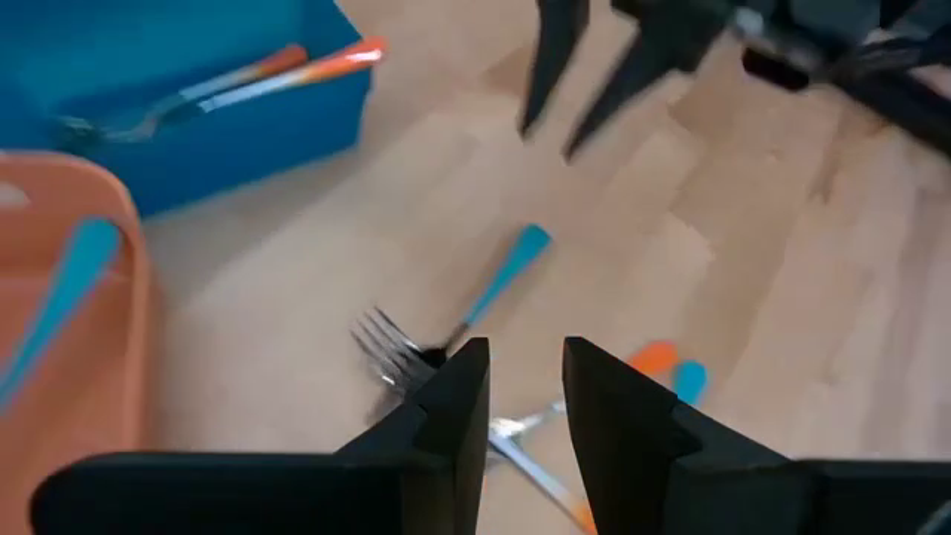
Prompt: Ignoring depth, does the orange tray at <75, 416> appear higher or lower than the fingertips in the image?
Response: Lower.

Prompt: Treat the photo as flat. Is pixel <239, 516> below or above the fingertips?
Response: Below.

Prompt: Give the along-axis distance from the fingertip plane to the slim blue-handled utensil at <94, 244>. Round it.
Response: 0.11 meters.

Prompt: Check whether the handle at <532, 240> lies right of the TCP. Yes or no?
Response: Yes.

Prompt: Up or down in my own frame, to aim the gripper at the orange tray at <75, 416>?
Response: Down.

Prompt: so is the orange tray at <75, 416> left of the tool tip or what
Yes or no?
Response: Yes.

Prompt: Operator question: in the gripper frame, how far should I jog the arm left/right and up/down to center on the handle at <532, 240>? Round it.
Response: Right 0.03 meters; down 0.04 meters.

